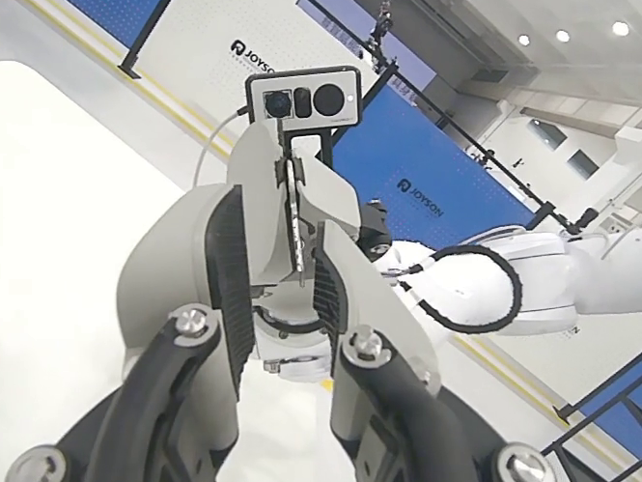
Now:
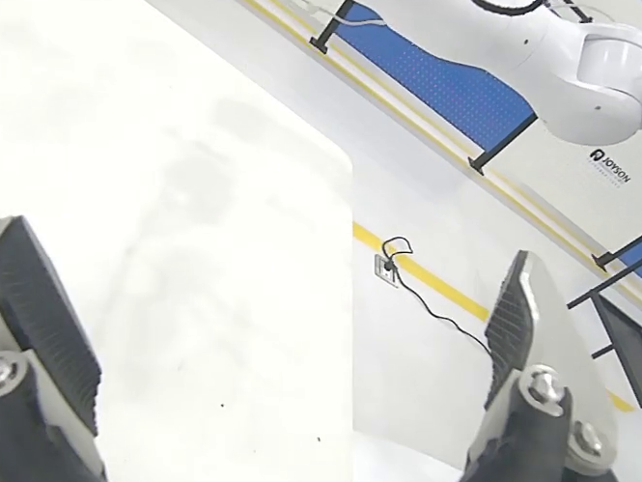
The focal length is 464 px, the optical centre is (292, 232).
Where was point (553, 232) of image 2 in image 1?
[516, 385]
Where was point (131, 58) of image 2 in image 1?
[127, 205]
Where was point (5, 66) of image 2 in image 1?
[20, 206]
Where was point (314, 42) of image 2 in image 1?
hidden
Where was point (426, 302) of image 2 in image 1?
hidden
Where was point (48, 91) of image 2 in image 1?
[55, 229]
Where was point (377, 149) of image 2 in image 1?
hidden
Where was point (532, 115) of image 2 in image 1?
hidden
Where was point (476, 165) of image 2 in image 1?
hidden
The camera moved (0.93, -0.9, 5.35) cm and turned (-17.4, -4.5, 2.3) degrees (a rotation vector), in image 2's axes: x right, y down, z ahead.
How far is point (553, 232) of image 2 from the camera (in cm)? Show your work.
Same point in image 1: (516, 385)
Lens distortion: small
Without the rotation = (516, 385) rotated by (17.4, 4.5, -2.3) degrees = (554, 232)
Shift in x = 554 − 553 = 1 px, too small to triangulate
Estimated depth ≈ 366.0 cm
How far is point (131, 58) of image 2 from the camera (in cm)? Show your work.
Same point in image 1: (127, 205)
Lens distortion: small
Without the rotation = (127, 205) rotated by (17.4, 4.5, -2.3) degrees = (154, 65)
Shift in x = 154 − 131 = 23 px
Pixels from centre = 154 − 292 = -138 px
Depth = (focal length × move right − pixels from centre × move ahead) ÷ shift = (464 × 0.93 − (-138) × 5.35) ÷ 23 = (431.52 − (-738.3)) ÷ 23 = 1169.82 ÷ 23 = 50.9 cm
